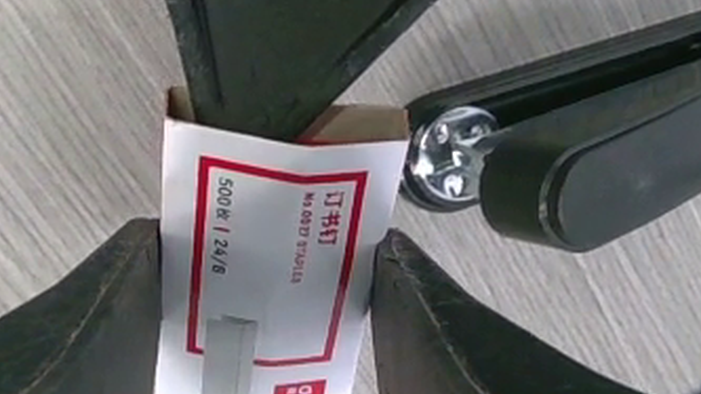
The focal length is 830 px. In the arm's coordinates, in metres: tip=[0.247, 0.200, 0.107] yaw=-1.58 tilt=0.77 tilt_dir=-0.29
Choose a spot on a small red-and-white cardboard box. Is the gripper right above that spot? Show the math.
Small red-and-white cardboard box: at (274, 228)
Going straight down, the gripper lands at: (265, 241)
Offset right in the image ≈ -0.002 m
Offset up in the image ≈ 0.007 m
Image right, in the arm's axes = (cos(yaw), sin(yaw)) = (cos(-1.58), sin(-1.58)) = (-0.009, -1.000)
Image up, in the arm's axes = (-sin(yaw), cos(yaw)) = (1.000, -0.009)
Move = offset right × image right + offset up × image up = -0.002 × (-0.009, -1.000) + 0.007 × (1.000, -0.009) = (0.007, 0.002) m
New position = tip + move = (0.247, 0.200) + (0.007, 0.002) = (0.254, 0.202) m
Length of the move = √(0.007² + 0.002²) = 0.007 m
Lined up (within 0.02 m)? 0.007 < 0.02, so yes
